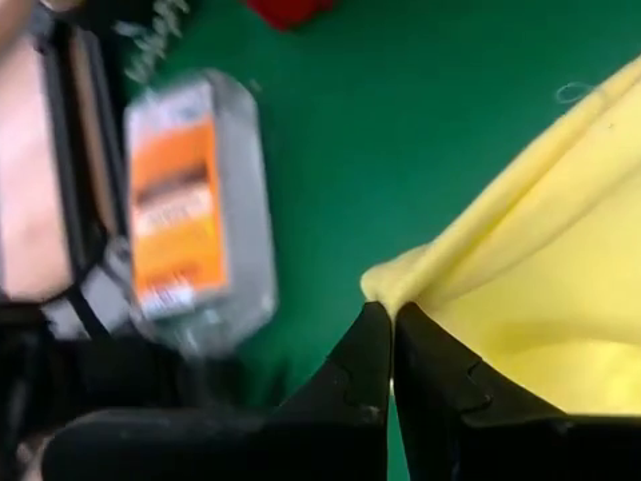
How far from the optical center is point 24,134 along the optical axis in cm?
42.5

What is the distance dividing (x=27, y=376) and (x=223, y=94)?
0.171m

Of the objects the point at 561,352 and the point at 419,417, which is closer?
the point at 419,417

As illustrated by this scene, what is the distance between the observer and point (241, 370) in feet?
0.793

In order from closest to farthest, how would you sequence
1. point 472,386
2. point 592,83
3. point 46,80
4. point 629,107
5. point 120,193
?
point 472,386 < point 629,107 < point 592,83 < point 120,193 < point 46,80

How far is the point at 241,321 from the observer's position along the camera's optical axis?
23.2 centimetres

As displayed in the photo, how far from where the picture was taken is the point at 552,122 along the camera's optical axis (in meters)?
0.196

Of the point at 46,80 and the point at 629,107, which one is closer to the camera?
the point at 629,107

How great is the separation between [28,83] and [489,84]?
17.60 inches

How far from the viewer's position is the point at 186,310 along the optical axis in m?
0.222

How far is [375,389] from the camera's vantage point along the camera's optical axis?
0.204 feet

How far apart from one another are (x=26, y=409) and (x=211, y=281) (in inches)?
4.03

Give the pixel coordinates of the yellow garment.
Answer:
[398, 279]

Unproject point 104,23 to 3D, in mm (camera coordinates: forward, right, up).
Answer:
(330, -162, 163)

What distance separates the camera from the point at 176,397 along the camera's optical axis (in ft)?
0.789

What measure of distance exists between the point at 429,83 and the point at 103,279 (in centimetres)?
24.1

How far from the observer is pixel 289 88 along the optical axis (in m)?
0.277

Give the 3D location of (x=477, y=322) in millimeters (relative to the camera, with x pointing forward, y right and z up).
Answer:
(166, 61, -32)
